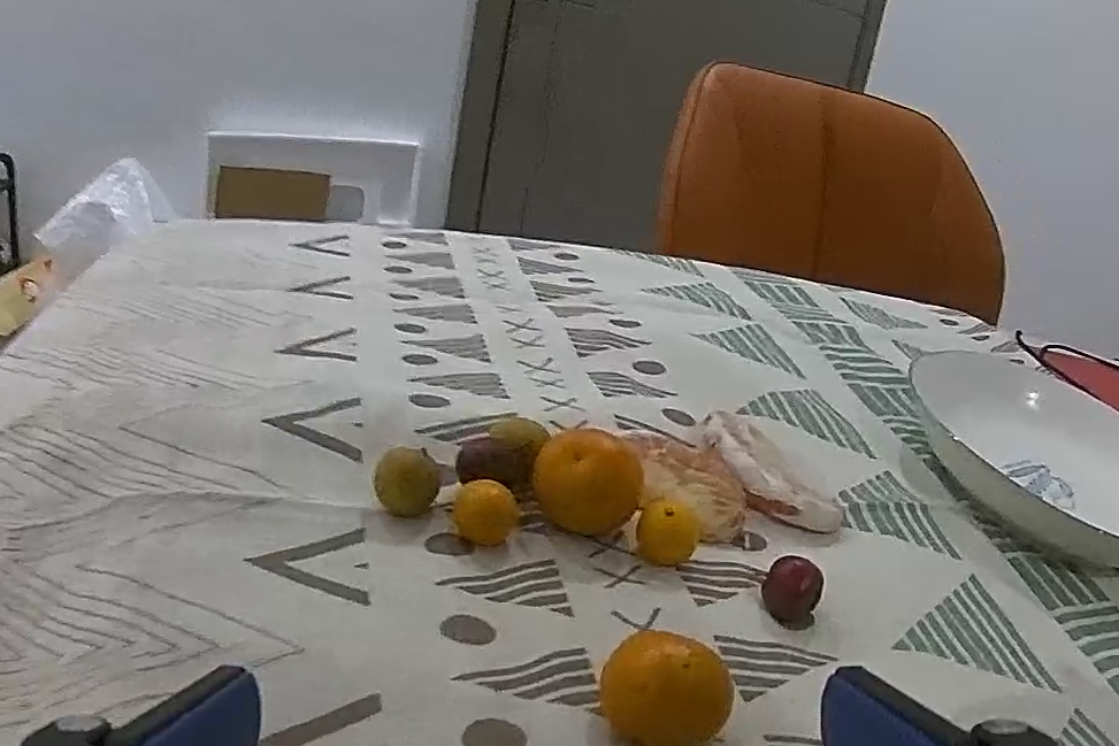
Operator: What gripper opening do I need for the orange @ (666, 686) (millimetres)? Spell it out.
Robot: Forty millimetres
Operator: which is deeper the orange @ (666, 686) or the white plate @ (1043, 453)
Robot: The white plate
